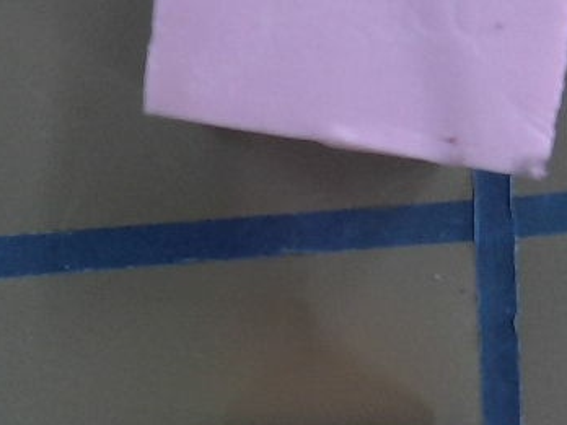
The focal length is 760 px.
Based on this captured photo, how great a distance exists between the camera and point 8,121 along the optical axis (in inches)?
6.66

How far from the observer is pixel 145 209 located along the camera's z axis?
173mm

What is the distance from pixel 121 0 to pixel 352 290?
8.4 centimetres

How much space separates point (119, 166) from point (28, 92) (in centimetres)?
2.6

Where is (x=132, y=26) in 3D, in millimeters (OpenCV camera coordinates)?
(-33, -41, 167)

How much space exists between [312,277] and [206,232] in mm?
27

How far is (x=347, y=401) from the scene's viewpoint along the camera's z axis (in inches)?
7.10

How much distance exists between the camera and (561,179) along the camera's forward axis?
0.575 ft

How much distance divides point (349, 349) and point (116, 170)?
0.068 m

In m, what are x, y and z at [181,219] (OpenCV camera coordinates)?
(-0.023, 0.001, 0.173)

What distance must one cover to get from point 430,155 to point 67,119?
0.298 feet

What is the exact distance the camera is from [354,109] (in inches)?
4.42

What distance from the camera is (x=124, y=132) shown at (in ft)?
0.559

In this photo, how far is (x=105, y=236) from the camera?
173 mm

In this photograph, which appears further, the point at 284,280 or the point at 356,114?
the point at 284,280

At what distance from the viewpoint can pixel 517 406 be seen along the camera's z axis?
0.182 m

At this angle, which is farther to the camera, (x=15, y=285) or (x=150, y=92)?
(x=15, y=285)

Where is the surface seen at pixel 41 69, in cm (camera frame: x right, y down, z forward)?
(-5.3, -3.2, 16.8)

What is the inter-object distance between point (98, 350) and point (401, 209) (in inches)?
3.06

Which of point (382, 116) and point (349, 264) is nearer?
point (382, 116)

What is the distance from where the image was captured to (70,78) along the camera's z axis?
16.8 centimetres
